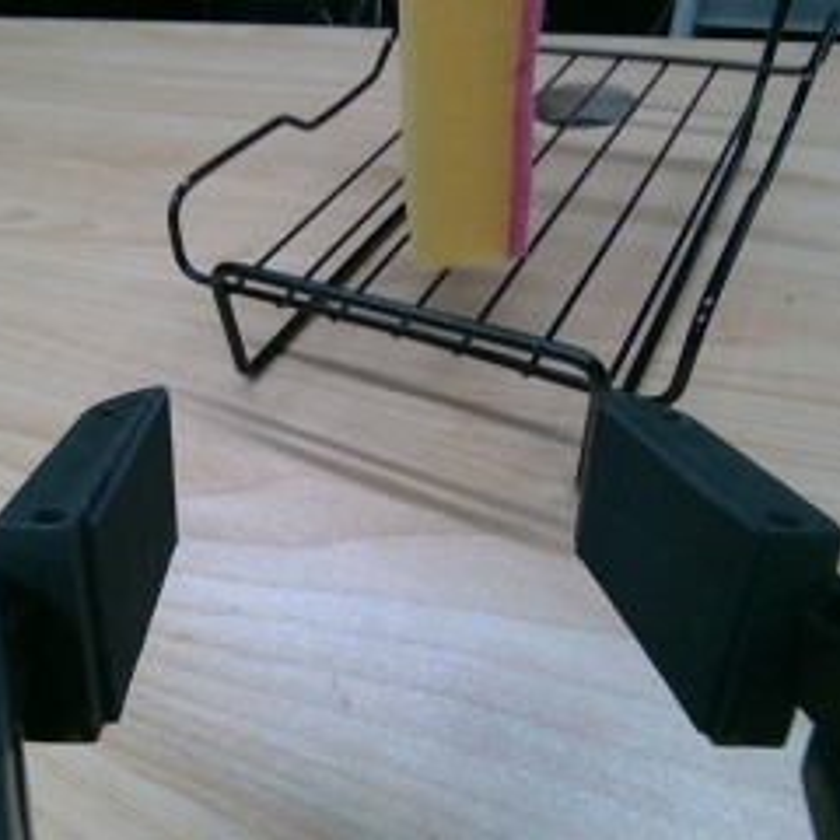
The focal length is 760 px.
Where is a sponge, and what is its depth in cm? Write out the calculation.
Position in the image: (463, 124)
Edges: (404, 134), (530, 134)
Apparent size = 530 − 404 = 126 px
Actual size ≈ 3.0 cm
Distance from the camera = focal length × actual size / apparent size = 760 × 3.0 / 126 = 18.1 cm
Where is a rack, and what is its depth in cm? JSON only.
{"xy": [400, 306], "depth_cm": 18.2}
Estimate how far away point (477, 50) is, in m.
0.168
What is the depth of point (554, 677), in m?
0.161
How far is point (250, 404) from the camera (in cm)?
23.4
